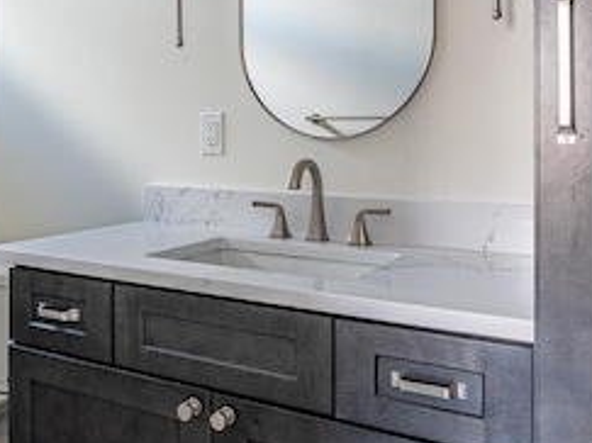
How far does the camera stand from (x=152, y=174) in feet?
6.67

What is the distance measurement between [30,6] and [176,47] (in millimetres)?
619

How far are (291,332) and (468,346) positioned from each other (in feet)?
0.95

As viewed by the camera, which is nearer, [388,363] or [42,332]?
[388,363]

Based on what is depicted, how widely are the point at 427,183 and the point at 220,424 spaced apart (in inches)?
29.3

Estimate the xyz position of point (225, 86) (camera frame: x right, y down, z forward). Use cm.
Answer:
(-19, -36, 190)

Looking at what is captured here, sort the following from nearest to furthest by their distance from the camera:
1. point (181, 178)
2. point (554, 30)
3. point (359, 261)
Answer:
point (554, 30) → point (359, 261) → point (181, 178)

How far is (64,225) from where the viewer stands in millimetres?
2201

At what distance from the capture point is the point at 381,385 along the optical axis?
1.14 meters

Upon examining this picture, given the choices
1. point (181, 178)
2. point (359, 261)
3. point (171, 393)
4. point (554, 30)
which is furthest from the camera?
point (181, 178)

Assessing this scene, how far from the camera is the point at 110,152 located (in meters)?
2.10

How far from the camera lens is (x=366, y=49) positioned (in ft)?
5.64

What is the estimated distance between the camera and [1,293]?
6.58ft

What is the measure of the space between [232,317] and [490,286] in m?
0.44

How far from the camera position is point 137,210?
206 centimetres

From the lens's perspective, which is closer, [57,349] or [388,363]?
[388,363]

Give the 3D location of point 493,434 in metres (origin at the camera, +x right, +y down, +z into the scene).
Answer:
(0.27, 0.30, 1.07)

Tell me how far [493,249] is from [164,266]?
0.71 m

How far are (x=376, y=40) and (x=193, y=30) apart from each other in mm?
530

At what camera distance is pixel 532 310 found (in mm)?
1074

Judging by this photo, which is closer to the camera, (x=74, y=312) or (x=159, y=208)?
(x=74, y=312)

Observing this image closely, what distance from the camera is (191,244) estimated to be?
164 cm

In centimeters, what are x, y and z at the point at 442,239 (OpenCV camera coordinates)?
(32, 4, 166)
